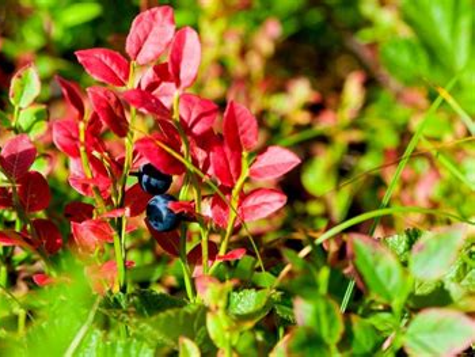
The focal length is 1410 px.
Longest visible extent of the red leaf seen at 185,57, in millimetres? Answer in JSON. -> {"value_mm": 14}
wondering how long the berry cluster seen at 159,198 is
Give it in millimetres. Answer in JSON. -> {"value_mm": 16}
How far is the red leaf seen at 185,57 from me, looking through this camera, in millimetres? Answer in JSON. -> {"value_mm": 320}
